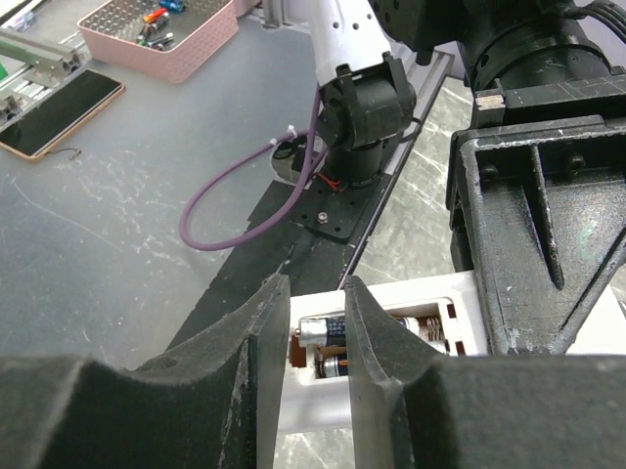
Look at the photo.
* **closest between point x=596, y=173 and point x=3, y=154:** Point x=596, y=173
* **closest between point x=398, y=111 and point x=40, y=65:** Point x=398, y=111
* **closest between point x=379, y=345 and point x=259, y=106:** Point x=379, y=345
* **real distance point x=3, y=154 to point x=40, y=65:** 0.18 meters
* **distance from camera to point x=467, y=259:** 0.17 meters
